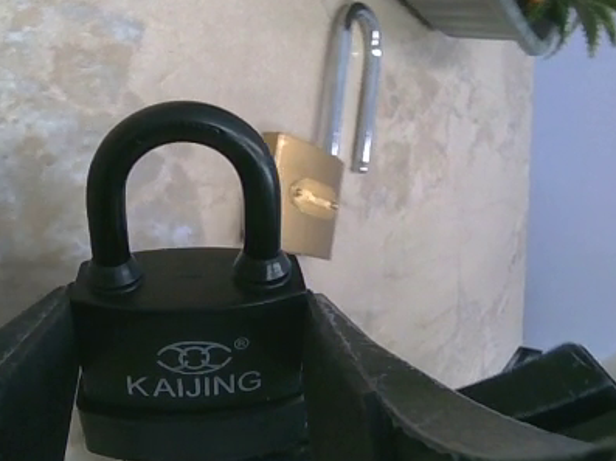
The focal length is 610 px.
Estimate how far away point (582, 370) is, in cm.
17.9
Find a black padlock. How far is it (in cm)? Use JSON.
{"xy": [191, 337], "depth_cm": 12.7}
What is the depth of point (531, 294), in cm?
69.1
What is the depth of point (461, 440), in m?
0.068
